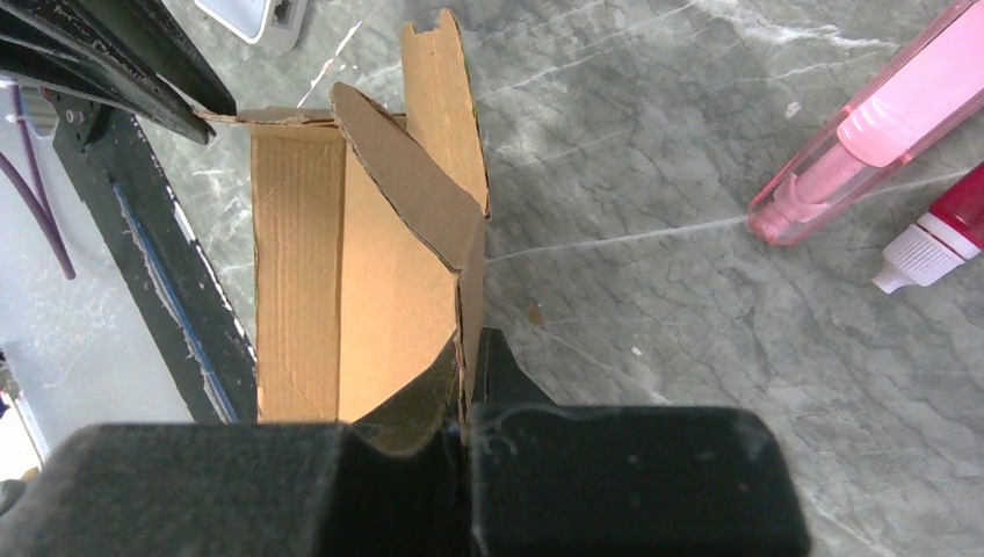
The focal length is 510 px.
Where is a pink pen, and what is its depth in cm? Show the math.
Pixel: (924, 93)
Edges: (853, 99), (909, 160)
Apparent size = √((909 − 853)² + (160 − 99)²) = 83 px
True size ≈ 2.4 cm
Depth = focal length × true size / apparent size = 510 × 2.4 / 83 = 14.7 cm
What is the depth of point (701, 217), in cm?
19.2
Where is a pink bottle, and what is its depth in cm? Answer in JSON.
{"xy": [941, 240], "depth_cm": 14.5}
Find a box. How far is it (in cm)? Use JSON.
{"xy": [360, 312], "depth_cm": 18.8}
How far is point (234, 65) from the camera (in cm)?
31.4
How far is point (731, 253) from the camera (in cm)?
18.9
